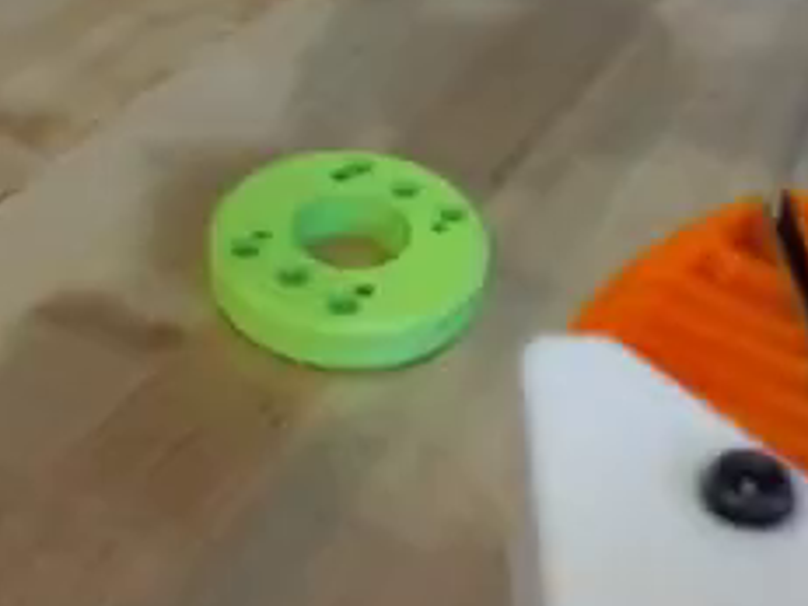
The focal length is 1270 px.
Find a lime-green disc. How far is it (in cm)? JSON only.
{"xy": [348, 232], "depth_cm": 42.8}
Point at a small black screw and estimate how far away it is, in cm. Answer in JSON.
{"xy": [743, 481], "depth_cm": 11.0}
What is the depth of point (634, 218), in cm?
45.6
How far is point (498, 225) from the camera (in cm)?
44.6
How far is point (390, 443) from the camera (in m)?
0.36
